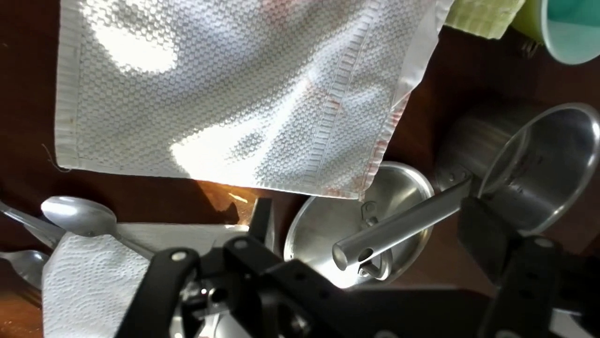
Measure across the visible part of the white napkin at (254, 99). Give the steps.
Actual size ≈ 27.7 cm
Opposite edges: (56, 99), (407, 99)
Size in pixels = 407 − 56 = 351 px
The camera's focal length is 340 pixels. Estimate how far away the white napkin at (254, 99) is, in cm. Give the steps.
Distance from the camera = focal length × actual size / size in pixels = 340 × 27.7 / 351 = 26.8 cm
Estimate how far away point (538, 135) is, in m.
0.386
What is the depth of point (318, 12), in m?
0.266
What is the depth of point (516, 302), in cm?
8.0
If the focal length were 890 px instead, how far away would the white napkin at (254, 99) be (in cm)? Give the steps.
Distance from the camera = focal length × actual size / size in pixels = 890 × 27.7 / 351 = 70.2 cm
